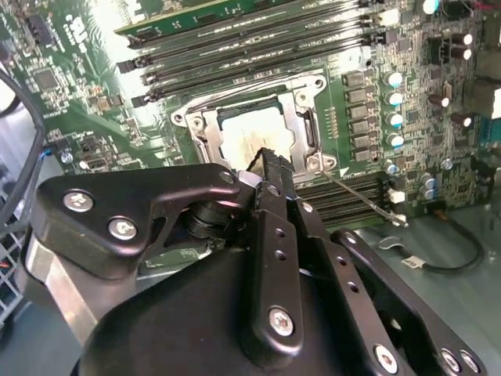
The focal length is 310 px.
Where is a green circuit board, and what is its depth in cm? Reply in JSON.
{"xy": [112, 70], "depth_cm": 19.4}
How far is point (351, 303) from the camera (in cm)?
7.5
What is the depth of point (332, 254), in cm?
9.4
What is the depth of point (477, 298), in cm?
17.6
